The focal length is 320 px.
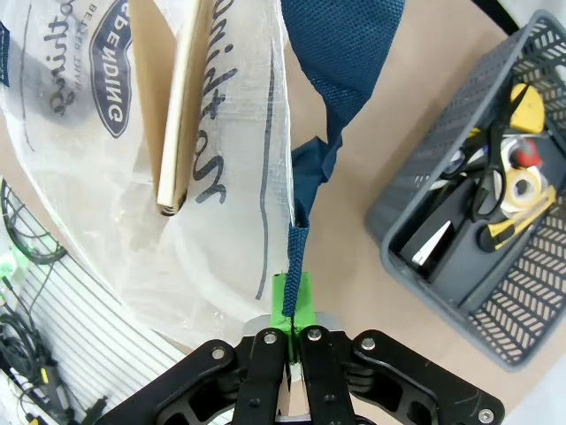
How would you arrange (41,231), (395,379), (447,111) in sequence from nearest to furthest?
(395,379), (447,111), (41,231)

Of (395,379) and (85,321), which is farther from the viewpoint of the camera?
(85,321)

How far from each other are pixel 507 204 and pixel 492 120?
98mm

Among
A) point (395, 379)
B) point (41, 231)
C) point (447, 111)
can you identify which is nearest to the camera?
point (395, 379)

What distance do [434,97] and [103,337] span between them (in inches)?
27.01

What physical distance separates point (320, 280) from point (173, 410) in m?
0.29

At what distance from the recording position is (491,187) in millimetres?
302

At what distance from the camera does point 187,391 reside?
84mm

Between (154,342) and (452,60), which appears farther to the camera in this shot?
(154,342)

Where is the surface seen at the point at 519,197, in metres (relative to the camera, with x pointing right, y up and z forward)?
(0.283, 0.030, 0.302)

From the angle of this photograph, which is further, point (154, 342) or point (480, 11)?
point (154, 342)

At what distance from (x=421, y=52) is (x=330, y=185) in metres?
0.20

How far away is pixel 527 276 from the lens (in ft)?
0.98

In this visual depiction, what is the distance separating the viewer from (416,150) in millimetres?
317

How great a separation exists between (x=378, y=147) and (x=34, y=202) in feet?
1.53

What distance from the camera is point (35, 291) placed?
20.87 inches

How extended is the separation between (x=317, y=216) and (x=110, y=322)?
0.46 meters

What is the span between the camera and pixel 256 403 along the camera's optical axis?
0.250ft

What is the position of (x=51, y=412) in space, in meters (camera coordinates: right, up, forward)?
(-0.579, -0.486, 0.573)

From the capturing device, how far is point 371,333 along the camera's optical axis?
9.9cm

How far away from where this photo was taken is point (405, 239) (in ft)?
1.06

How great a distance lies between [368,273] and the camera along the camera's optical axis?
34.9 centimetres

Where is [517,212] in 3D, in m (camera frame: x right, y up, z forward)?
(0.280, 0.011, 0.304)
